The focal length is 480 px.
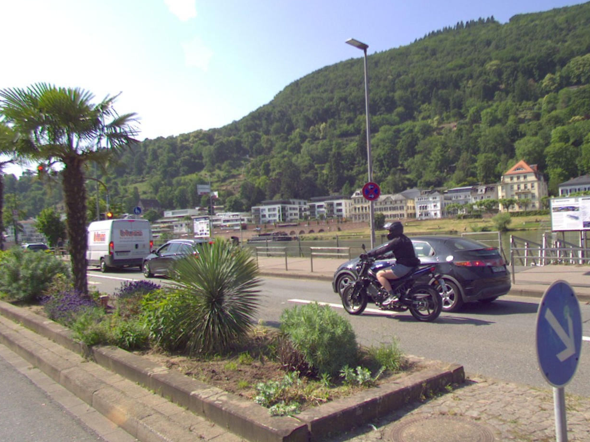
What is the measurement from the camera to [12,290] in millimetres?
10459

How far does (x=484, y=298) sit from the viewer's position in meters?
8.47

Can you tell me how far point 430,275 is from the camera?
7.71 m

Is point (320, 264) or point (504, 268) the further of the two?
point (320, 264)

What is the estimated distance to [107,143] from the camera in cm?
891

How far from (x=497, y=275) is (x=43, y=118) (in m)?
8.51

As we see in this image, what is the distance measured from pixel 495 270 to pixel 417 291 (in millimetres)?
1846

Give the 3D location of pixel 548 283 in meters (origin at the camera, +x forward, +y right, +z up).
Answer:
(11.13, 6.27, -1.51)

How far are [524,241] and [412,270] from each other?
10.6m

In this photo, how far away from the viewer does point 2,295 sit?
34.8 ft

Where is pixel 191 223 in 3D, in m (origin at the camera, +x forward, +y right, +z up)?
(31.62, -6.51, -0.15)

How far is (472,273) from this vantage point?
288 inches

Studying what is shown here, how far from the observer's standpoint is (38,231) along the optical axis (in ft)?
169

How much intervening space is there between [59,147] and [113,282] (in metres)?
12.5

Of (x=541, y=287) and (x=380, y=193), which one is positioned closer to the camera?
(x=541, y=287)

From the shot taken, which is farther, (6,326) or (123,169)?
(123,169)

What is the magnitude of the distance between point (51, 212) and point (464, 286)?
51.9 meters

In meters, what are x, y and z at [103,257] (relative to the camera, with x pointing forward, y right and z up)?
(23.48, -8.81, -1.64)

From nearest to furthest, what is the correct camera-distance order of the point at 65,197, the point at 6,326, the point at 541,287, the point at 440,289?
1. the point at 440,289
2. the point at 6,326
3. the point at 65,197
4. the point at 541,287

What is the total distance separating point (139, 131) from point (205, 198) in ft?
67.8

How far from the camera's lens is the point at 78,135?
887 centimetres

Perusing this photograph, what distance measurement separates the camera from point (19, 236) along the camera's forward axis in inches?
2399

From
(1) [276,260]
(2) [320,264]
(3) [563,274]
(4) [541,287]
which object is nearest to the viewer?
(4) [541,287]
